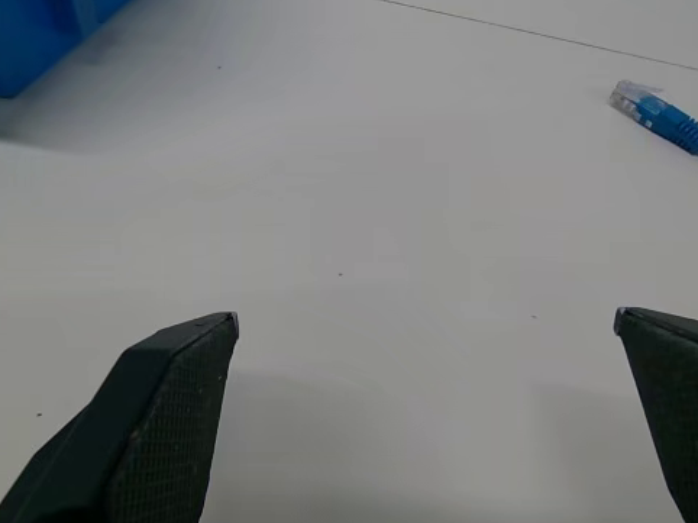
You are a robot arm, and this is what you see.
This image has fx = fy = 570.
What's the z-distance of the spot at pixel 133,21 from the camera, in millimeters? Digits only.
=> 217
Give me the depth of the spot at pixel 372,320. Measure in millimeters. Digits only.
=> 136
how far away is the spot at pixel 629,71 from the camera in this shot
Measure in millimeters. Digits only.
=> 247
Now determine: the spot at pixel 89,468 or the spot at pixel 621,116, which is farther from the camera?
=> spot at pixel 621,116
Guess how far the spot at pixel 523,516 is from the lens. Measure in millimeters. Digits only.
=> 106
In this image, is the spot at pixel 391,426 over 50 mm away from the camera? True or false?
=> True
